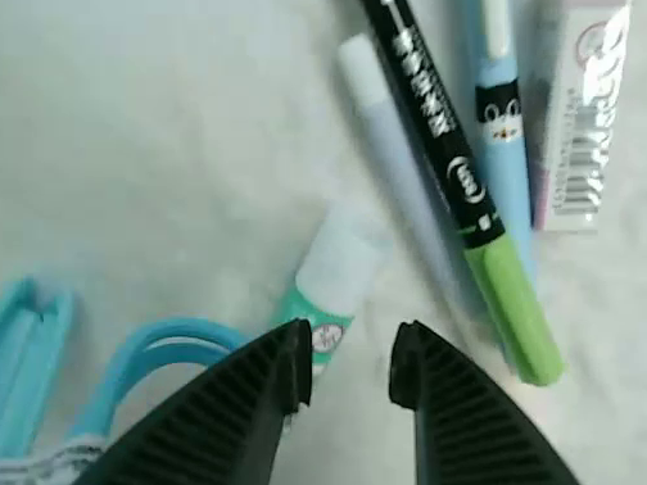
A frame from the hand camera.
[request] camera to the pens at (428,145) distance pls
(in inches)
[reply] 6.2in
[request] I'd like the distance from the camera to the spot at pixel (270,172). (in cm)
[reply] 17.7cm
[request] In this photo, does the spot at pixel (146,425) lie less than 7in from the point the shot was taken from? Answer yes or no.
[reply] Yes
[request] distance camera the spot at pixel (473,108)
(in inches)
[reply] 6.3in
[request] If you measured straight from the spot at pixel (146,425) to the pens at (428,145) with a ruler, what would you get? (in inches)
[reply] 4.0in
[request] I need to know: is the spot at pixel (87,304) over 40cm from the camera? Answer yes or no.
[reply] No
